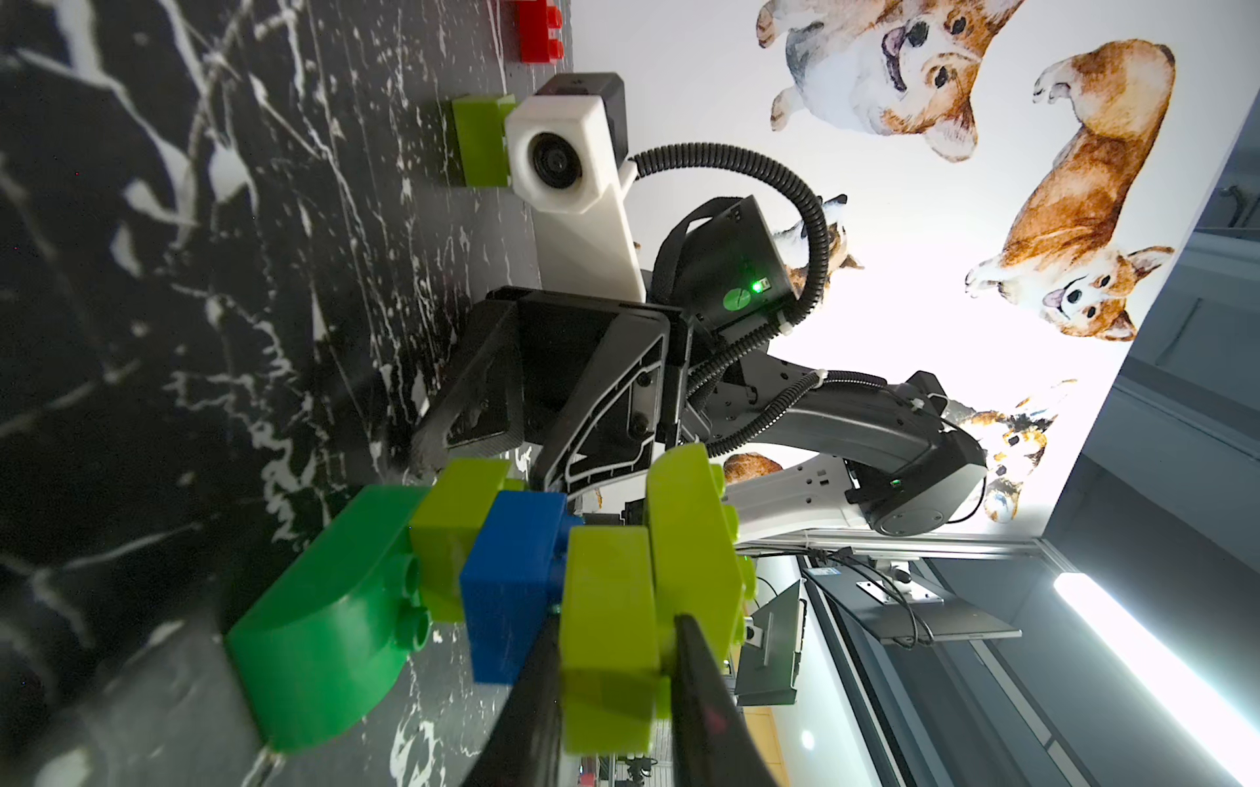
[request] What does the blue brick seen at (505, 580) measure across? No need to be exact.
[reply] 0.02 meters
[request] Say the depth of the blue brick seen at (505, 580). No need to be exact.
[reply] 0.10 meters
